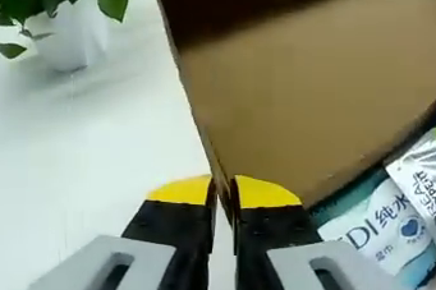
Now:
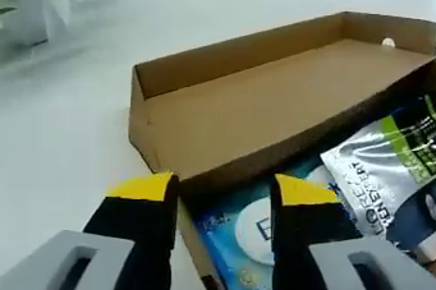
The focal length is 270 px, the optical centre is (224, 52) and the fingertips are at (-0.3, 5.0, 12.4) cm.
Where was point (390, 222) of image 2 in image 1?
out of view
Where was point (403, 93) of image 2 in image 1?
out of view
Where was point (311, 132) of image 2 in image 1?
[379, 149]
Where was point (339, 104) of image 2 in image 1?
[402, 115]
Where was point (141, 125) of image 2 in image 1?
[204, 142]
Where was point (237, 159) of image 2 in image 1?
[316, 182]
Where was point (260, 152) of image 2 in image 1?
[335, 174]
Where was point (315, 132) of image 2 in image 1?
[382, 148]
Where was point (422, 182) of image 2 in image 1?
out of view
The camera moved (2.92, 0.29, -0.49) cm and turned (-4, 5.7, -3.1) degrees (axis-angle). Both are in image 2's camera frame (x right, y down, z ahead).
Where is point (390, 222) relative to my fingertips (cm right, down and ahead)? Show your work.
Match in image 1: out of view, so can't triangulate
Depth by eye ≈ 13.9 cm
Right of the camera ≈ 12.1 cm
Down from the camera ≈ 12.4 cm
Offset = (right, down, depth) - fingertips = (12.1, 12.4, 13.9) - (-0.3, 5.0, 12.4) = (12.4, 7.4, 1.5) cm
Between the fingers? no
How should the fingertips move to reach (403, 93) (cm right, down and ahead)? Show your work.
Match in image 1: out of view, so can't triangulate
Depth by eye ≈ 23.0 cm
Right of the camera ≈ 18.3 cm
Down from the camera ≈ 4.2 cm
Offset = (right, down, depth) - fingertips = (18.3, 4.2, 23.0) - (-0.3, 5.0, 12.4) = (18.6, -0.8, 10.6) cm
Between the fingers? no
